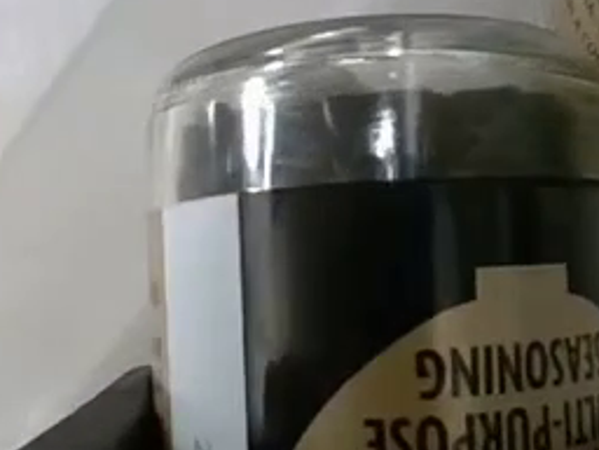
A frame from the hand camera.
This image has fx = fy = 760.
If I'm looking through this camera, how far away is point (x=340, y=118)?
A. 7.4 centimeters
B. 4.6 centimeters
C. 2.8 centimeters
A
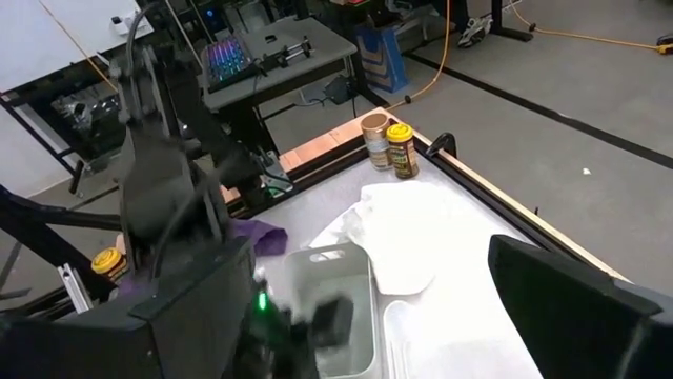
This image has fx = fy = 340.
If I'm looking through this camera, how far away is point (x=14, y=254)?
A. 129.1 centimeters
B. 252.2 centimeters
B
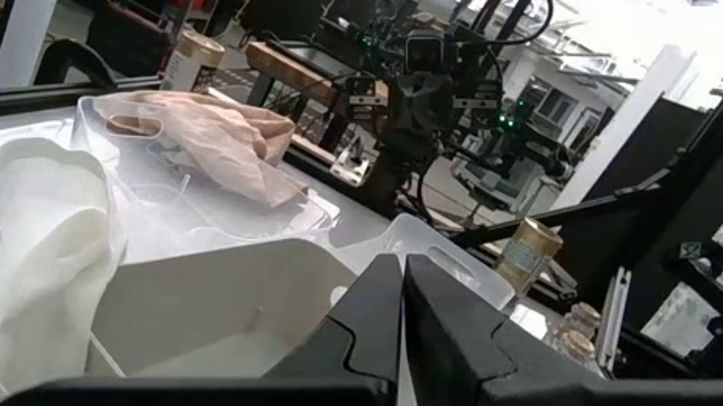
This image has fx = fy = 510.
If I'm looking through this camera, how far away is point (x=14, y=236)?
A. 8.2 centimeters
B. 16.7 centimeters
B
